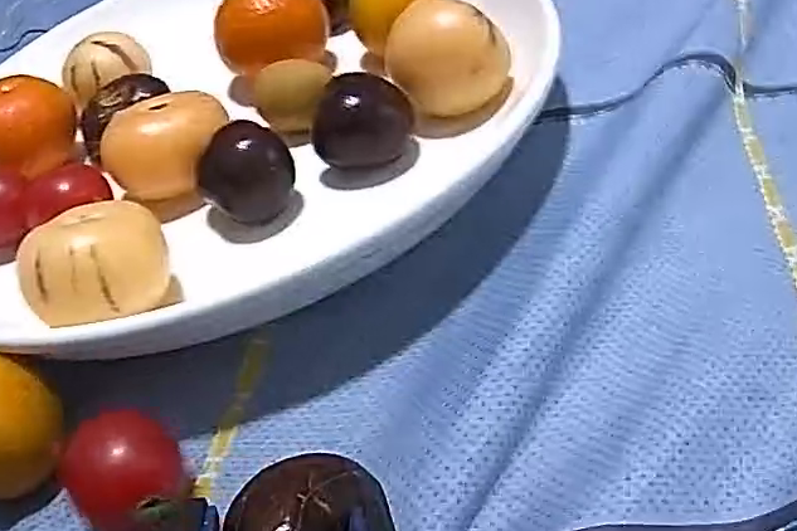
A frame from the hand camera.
- Tell me how wide the dark purple fruit at [360, 115] is.
- about 3.0 centimeters
- the depth at the dark purple fruit at [360, 115]?
- about 22.6 centimeters
- What is the depth value of the plate at [263, 279]?
- about 17.3 centimeters
